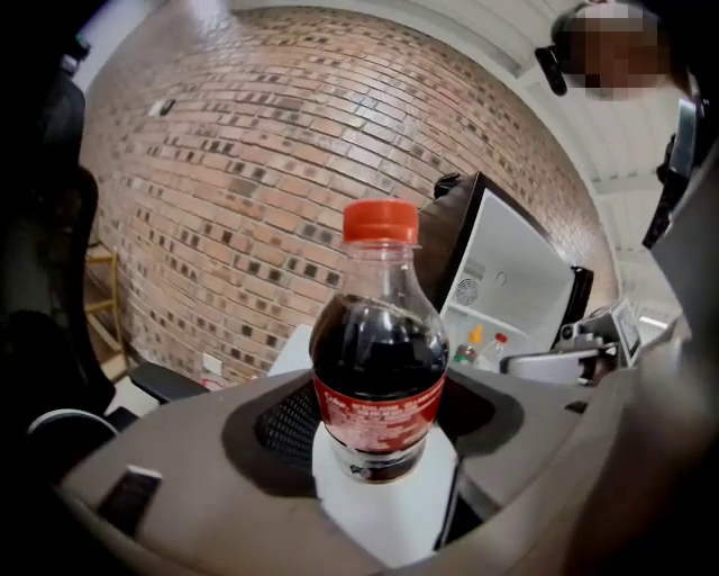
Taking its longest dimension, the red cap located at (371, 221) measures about 3.4 centimeters.
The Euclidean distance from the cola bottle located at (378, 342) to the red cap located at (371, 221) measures 4.9 centimeters.
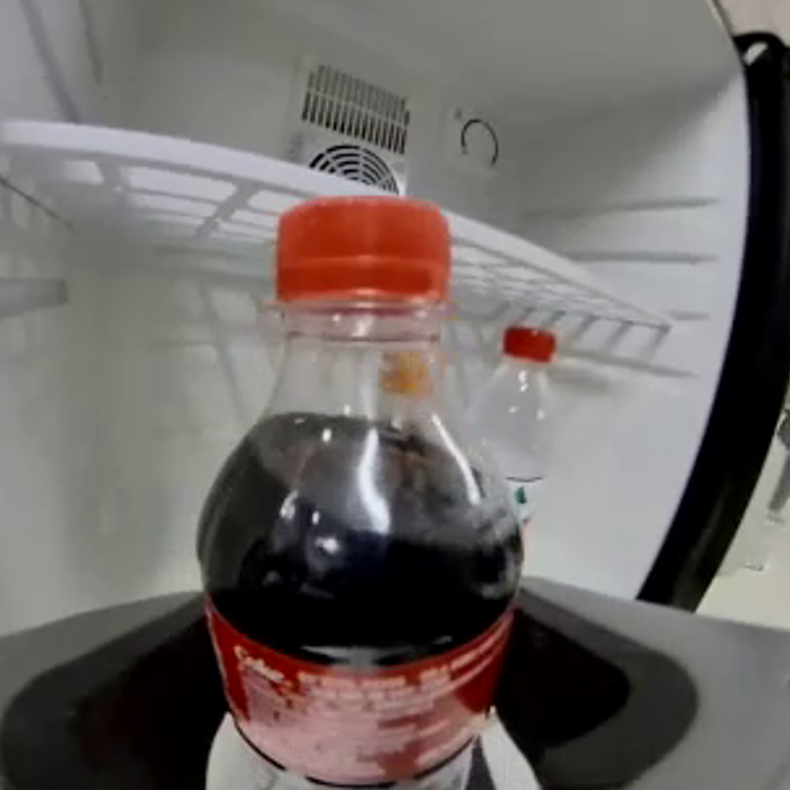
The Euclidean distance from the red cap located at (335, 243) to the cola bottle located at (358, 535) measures 5.1 centimeters.
